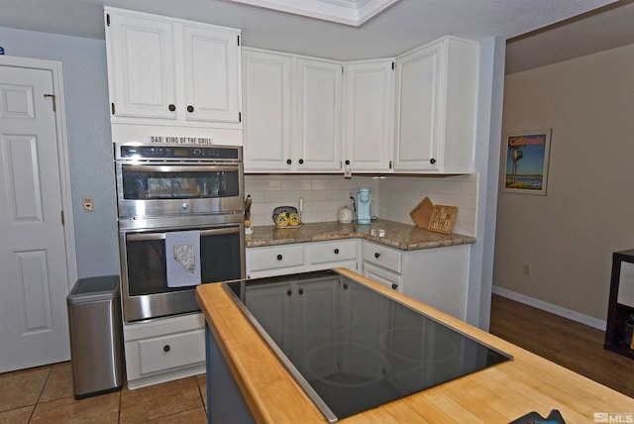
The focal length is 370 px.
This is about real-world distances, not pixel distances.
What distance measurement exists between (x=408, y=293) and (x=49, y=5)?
2836mm

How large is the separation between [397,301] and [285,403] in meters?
0.73

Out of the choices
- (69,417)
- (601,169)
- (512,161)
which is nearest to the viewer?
(69,417)

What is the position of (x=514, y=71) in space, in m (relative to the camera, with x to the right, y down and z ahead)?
(2.14, -1.52, 3.99)

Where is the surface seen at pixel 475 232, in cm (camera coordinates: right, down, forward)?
(119, 15, 278)

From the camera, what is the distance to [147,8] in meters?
2.15

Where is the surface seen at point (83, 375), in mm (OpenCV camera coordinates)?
(-1462, 1027, 2311)

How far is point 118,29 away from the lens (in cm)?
216

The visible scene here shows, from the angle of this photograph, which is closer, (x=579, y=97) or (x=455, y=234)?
(x=455, y=234)

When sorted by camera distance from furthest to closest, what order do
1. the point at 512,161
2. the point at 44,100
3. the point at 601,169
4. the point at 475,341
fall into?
the point at 512,161 > the point at 601,169 > the point at 44,100 > the point at 475,341

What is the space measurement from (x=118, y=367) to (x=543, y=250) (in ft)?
13.1

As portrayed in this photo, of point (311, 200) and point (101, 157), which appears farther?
point (311, 200)

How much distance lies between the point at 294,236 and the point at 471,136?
59.8 inches

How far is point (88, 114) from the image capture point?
269cm

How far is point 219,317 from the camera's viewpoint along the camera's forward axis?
1221 millimetres

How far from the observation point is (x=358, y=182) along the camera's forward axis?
3.69m

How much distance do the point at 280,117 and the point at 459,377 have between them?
2.40 metres

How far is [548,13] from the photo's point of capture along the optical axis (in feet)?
7.17

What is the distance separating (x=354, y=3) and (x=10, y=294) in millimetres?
3072

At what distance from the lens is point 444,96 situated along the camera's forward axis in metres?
2.61

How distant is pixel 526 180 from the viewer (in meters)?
3.98

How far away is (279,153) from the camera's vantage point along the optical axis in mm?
2924

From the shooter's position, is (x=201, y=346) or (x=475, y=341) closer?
(x=475, y=341)
